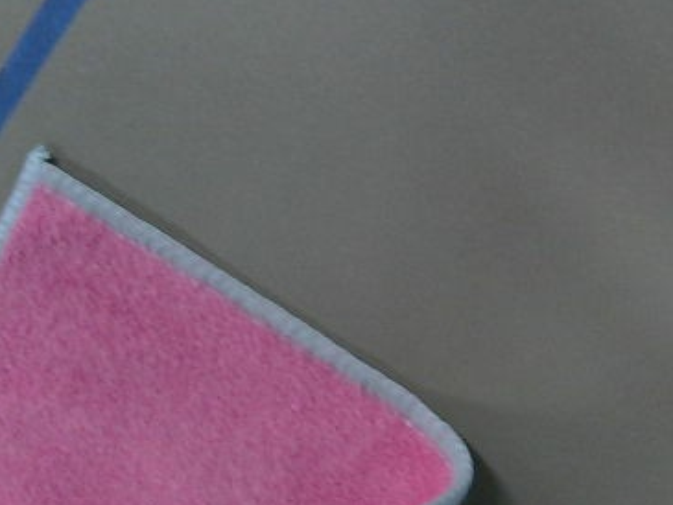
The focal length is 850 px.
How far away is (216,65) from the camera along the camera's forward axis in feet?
0.77

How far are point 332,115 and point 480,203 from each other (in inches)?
1.82

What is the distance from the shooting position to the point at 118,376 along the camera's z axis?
25.3 cm

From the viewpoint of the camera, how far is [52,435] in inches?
10.20

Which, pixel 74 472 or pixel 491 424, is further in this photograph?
pixel 74 472

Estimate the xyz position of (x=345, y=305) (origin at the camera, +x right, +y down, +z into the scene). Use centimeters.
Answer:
(0.3, 1.4, 23.5)

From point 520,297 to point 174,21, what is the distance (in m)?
0.12

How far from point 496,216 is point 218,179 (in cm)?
7.8

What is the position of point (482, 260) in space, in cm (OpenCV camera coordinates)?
(3.9, 0.2, 22.5)

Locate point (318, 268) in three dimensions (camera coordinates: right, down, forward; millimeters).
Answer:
(-5, 4, 235)

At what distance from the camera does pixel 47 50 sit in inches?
9.71

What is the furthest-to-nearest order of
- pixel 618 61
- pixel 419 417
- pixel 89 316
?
1. pixel 89 316
2. pixel 419 417
3. pixel 618 61

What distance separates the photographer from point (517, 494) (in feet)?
0.75

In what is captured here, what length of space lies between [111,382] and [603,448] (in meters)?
0.14

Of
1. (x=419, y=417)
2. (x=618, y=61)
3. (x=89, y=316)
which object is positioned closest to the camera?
(x=618, y=61)

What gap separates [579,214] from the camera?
0.22 metres

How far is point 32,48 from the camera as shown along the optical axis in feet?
0.81

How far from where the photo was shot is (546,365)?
0.22 meters

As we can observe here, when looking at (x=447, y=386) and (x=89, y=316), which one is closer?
(x=447, y=386)

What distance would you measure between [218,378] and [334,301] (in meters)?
0.04

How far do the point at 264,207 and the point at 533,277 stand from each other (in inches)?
2.98

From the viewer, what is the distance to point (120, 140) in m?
0.24
